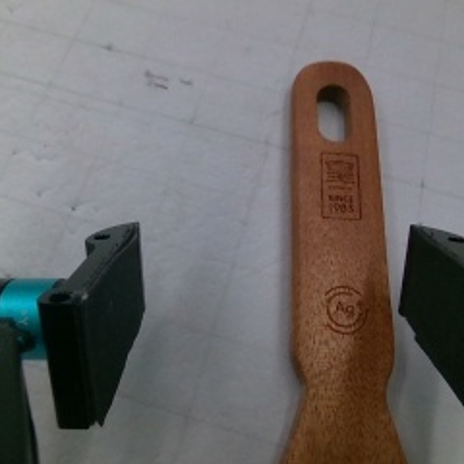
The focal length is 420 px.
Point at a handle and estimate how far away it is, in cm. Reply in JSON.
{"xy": [345, 432], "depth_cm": 9.7}
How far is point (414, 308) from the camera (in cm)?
9.1
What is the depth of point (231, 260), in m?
0.12
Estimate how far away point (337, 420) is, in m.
0.10
